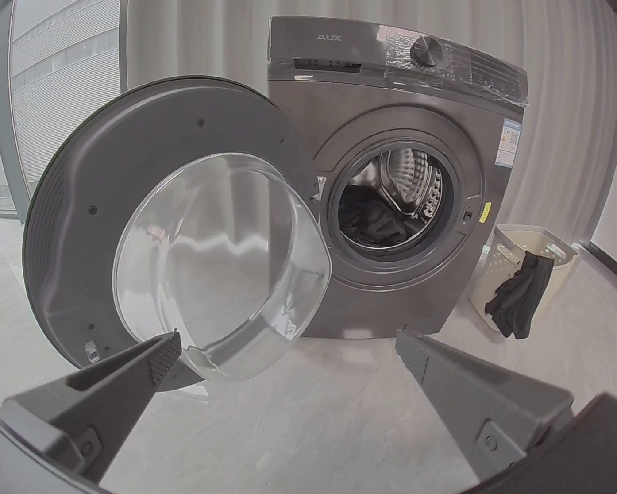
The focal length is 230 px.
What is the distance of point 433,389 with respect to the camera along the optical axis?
0.245 ft

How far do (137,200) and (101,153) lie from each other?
53 millimetres

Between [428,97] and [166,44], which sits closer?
[428,97]

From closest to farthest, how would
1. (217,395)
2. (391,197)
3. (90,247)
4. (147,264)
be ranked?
(90,247) → (147,264) → (217,395) → (391,197)

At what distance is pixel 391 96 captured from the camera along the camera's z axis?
36.2cm

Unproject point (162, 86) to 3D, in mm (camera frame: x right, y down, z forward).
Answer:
(-134, -148, 154)

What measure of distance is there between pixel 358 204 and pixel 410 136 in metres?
0.335

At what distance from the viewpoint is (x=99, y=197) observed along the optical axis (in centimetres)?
13.9

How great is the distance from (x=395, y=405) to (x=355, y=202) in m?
0.620

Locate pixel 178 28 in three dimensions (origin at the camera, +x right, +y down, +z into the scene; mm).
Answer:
(-497, -854, 561)

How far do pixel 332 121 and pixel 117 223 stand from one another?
0.383 m

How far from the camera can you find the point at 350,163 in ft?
1.437

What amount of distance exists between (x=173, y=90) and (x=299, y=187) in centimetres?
24.2

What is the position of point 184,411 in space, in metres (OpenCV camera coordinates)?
(-0.306, 0.441, 0.478)

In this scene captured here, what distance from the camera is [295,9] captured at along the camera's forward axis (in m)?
0.579

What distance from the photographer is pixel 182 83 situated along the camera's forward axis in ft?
0.546

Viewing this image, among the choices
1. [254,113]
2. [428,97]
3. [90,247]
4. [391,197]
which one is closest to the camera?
[90,247]

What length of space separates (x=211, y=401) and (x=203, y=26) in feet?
4.173

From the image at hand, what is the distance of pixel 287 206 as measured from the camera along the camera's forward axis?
0.309 meters

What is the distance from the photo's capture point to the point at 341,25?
29.2 cm

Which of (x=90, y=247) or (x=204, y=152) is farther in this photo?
(x=204, y=152)

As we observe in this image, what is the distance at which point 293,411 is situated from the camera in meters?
0.536

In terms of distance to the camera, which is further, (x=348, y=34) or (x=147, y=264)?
(x=348, y=34)
